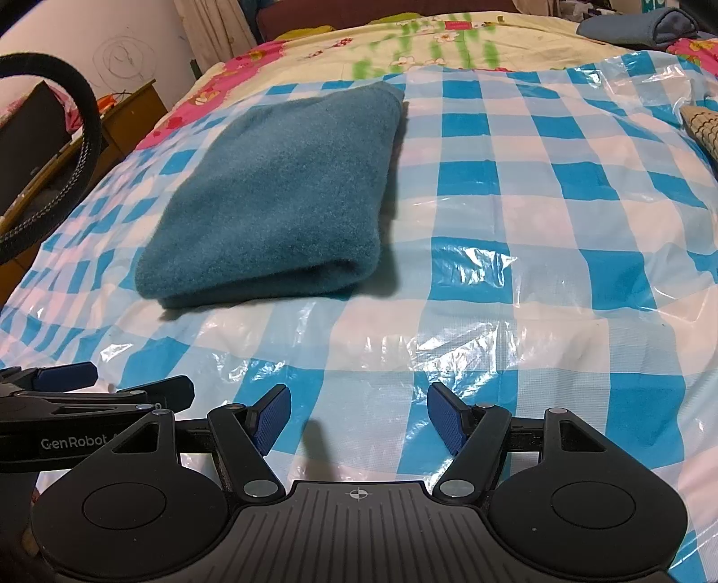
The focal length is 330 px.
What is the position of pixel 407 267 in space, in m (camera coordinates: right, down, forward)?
(0.033, -0.030, 0.224)

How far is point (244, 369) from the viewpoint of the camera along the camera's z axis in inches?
8.09

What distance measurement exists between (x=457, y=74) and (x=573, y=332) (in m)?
0.44

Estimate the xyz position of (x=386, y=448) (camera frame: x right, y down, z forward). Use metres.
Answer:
(0.013, 0.067, 0.155)

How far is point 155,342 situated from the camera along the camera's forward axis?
23.0 cm

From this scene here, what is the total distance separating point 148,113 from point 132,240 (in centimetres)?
125.1

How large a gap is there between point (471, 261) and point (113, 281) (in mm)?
366

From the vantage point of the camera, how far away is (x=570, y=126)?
10.75 inches

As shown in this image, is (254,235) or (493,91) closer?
(254,235)

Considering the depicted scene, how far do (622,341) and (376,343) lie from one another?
0.14 metres

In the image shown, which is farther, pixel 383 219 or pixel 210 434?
pixel 383 219

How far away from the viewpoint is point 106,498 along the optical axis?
0.141ft

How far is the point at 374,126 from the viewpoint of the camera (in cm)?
26.5

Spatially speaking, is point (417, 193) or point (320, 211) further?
point (417, 193)

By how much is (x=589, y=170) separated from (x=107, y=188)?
0.91 m

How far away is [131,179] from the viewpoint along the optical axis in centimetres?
50.3

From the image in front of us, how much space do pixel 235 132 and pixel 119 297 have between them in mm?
218

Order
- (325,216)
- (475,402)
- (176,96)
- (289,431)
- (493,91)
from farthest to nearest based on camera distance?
(176,96) > (493,91) > (325,216) > (289,431) > (475,402)

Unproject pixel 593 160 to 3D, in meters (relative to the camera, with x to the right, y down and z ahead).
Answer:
(0.220, -0.142, 0.234)

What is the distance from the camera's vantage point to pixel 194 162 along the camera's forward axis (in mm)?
426

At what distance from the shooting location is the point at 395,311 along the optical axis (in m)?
0.20

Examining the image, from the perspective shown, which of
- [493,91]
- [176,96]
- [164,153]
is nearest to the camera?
[493,91]

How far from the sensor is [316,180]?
21.5 centimetres
